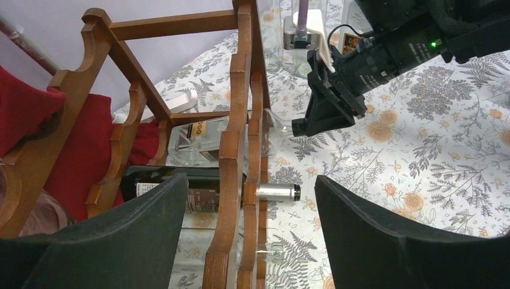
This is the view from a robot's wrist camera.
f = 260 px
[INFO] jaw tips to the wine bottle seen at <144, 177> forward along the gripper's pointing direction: 14.6 cm
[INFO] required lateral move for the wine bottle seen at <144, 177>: left
